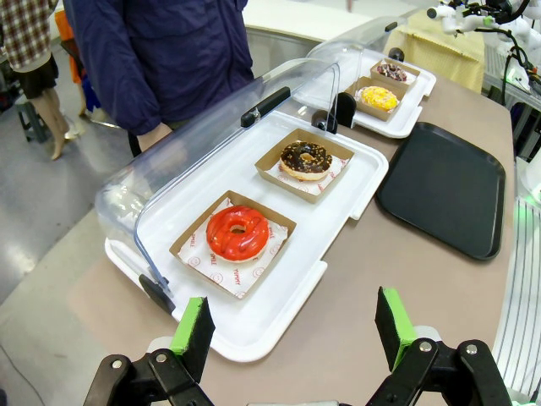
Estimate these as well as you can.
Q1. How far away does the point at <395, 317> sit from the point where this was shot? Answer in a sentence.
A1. I'd say 4.6 inches.

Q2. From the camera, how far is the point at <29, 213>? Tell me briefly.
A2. Depth: 65.9 inches.

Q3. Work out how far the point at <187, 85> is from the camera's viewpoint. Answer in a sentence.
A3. Its depth is about 25.2 inches.

